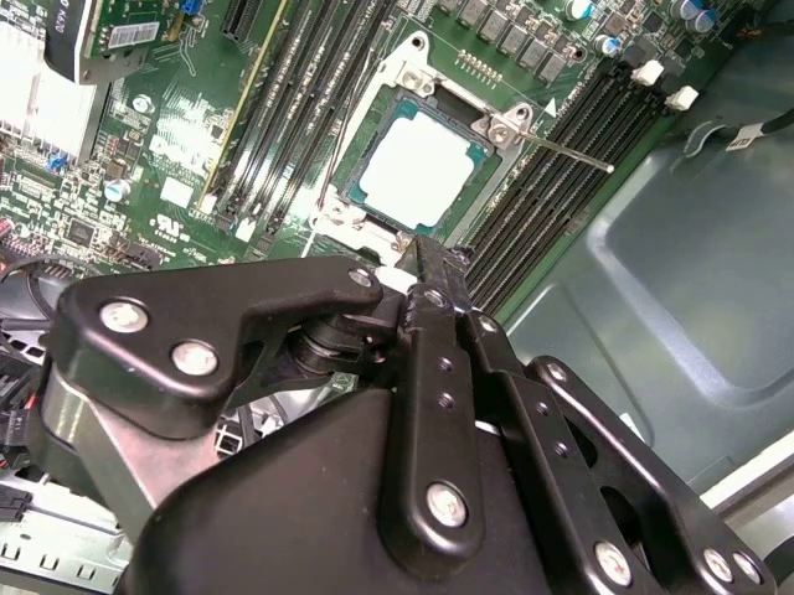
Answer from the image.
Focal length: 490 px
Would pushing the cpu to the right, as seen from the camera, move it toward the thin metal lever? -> yes
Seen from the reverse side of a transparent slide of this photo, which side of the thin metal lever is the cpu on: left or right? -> right
